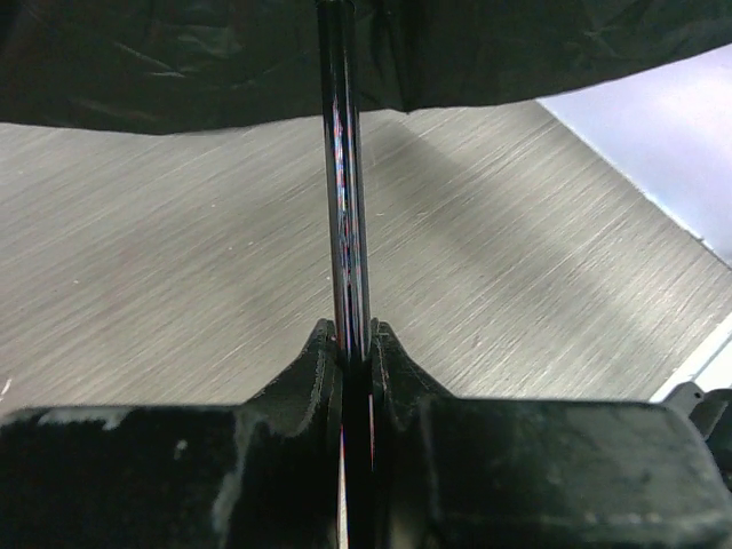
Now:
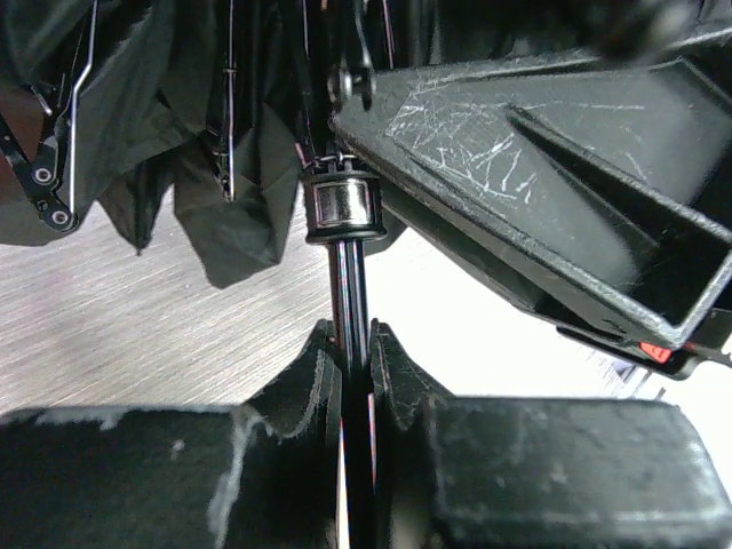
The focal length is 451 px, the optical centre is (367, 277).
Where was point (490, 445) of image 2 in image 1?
on the gripper
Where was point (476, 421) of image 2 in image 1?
on the gripper
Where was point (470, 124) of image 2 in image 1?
out of view
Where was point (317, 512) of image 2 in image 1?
on the gripper
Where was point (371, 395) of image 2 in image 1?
moved
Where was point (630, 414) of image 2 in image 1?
on the gripper
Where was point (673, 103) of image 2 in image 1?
out of view
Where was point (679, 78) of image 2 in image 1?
out of view
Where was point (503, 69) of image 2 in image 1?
out of view
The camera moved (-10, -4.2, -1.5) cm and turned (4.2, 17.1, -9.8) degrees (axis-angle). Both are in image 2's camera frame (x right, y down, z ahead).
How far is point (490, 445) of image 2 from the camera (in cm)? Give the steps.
Same point in image 1: it moves with the camera, so can't triangulate
Estimated depth ~ 3.3 cm
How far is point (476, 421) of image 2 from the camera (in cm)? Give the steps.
Same point in image 1: it moves with the camera, so can't triangulate
Estimated depth ~ 3.4 cm
